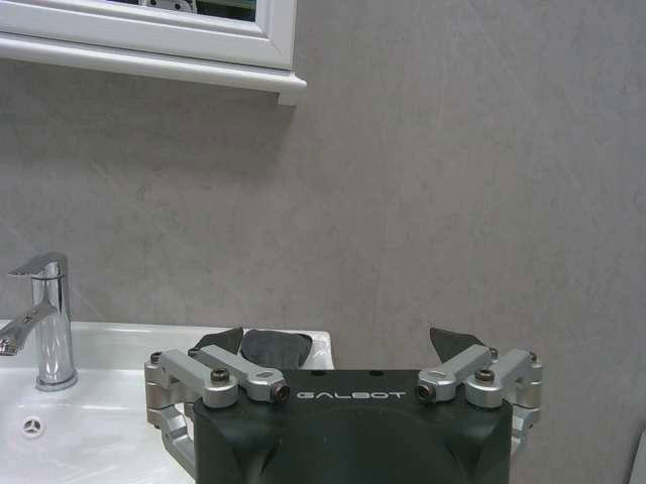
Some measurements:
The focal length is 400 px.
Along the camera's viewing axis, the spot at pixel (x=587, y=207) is 70.7 cm out.
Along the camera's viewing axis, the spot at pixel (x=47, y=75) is 54.6 cm out.
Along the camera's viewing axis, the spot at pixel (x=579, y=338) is 75.5 cm out.
